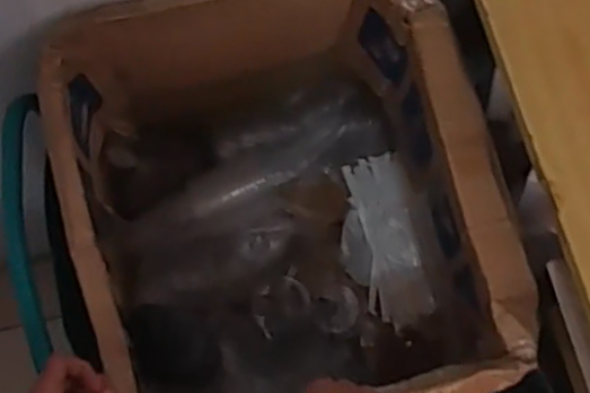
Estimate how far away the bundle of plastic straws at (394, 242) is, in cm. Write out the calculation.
Edges: (357, 161), (414, 326)
Physical size ~ 25.4 cm
Size in the image = sqrt((414 - 357)**2 + (326 - 161)**2) = 175 px
Focal length ~ 750 px
Distance = focal length * physical size / size in the image = 750 * 25.4 / 175 = 108.9 cm
